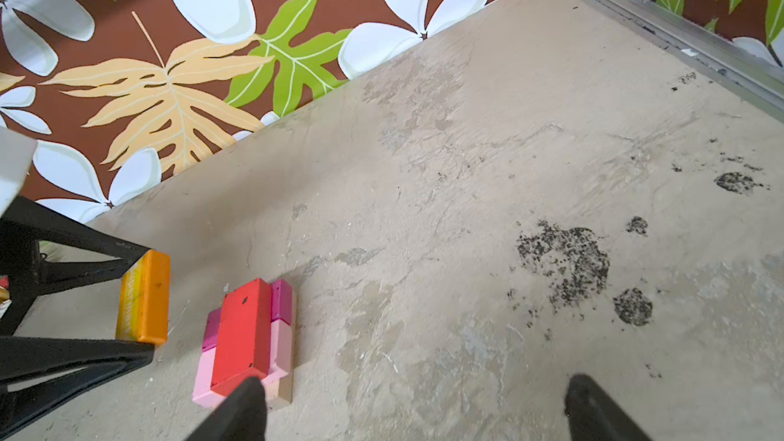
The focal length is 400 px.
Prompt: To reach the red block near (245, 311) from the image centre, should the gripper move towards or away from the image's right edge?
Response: away from

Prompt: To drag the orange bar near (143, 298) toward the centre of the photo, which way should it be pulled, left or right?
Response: right

